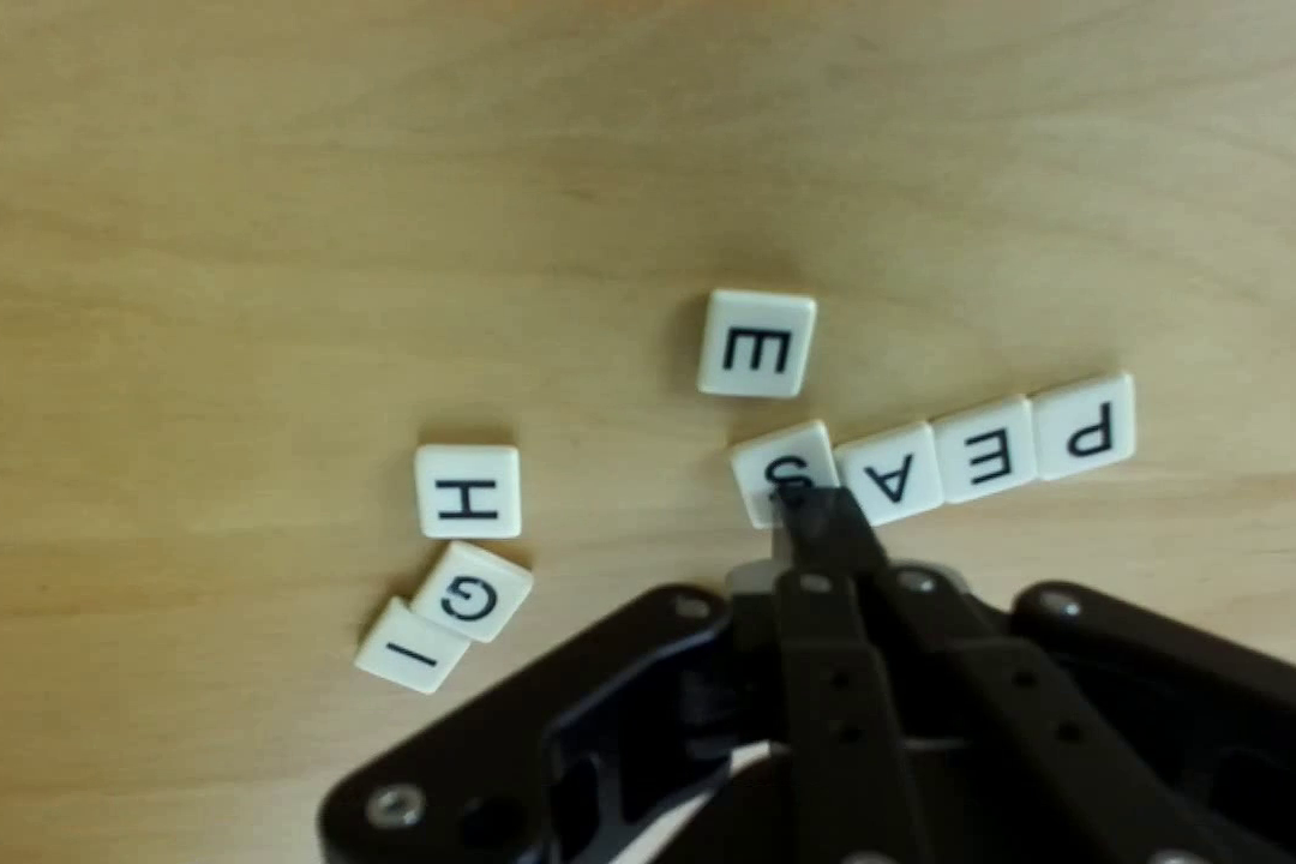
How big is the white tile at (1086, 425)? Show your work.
Physical span ≈ 1.9 cm
Endpoints: (1035, 438), (1134, 413)
Apparent span = √((1134 − 1035)² + (438 − 413)²) = 102 px
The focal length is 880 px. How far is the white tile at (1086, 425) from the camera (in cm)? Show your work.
Distance from the camera = focal length × physical span ÷ apparent span = 880 × 1.9 ÷ 102 = 16.4 cm
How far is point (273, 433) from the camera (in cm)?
16.0
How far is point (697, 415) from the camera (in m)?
0.165
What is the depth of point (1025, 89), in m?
0.140
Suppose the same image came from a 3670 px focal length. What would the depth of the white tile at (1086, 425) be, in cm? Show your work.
Distance from the camera = focal length × physical span ÷ apparent span = 3670 × 1.9 ÷ 102 = 68.4 cm
